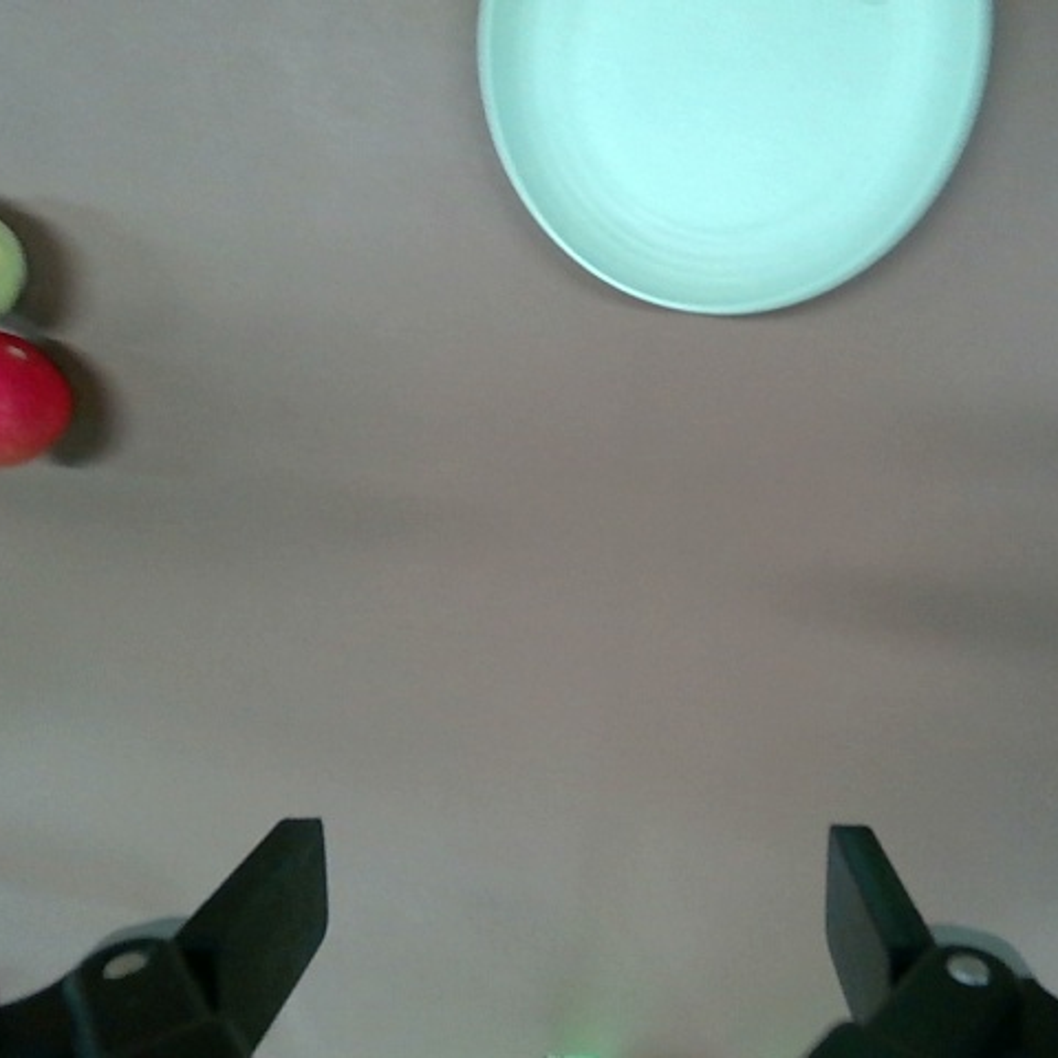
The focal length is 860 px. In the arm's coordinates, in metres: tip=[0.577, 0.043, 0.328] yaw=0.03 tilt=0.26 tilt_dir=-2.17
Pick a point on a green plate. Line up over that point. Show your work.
Green plate: at (726, 155)
Going straight down, the gripper lands at: (704, 454)
Offset right in the image: about 0.010 m
Offset up in the image: about 0.151 m
Image right, in the arm's axes = (cos(yaw), sin(yaw)) = (cos(0.03), sin(0.03)) = (1.000, 0.030)
Image up, in the arm's axes = (-sin(yaw), cos(yaw)) = (-0.030, 1.000)
Move = offset right * image right + offset up * image up = 0.010 * (1.000, 0.030) + 0.151 * (-0.030, 1.000) = (0.005, 0.151) m
New position = tip + move = (0.577, 0.043) + (0.005, 0.151) = (0.582, 0.194) m
Distance to move = sqrt(0.005^2 + 0.151^2) = 0.151 m
Lined up before moving (within 0.02 m)? 0.151 >= 0.02, so no
